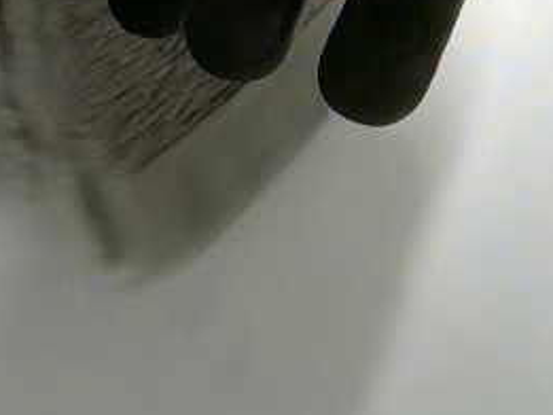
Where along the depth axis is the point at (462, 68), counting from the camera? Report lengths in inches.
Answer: 8.3 in
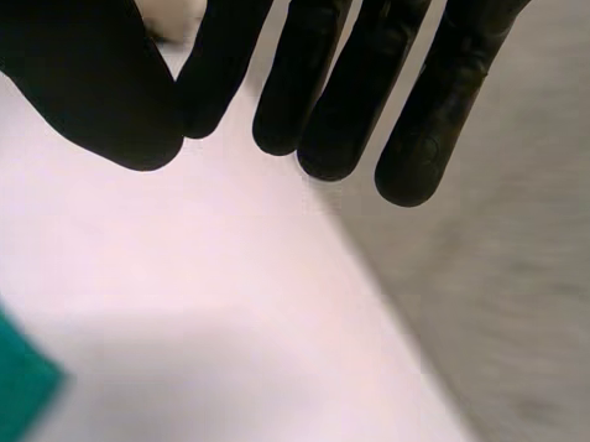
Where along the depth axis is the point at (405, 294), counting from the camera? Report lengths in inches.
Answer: 23.5 in
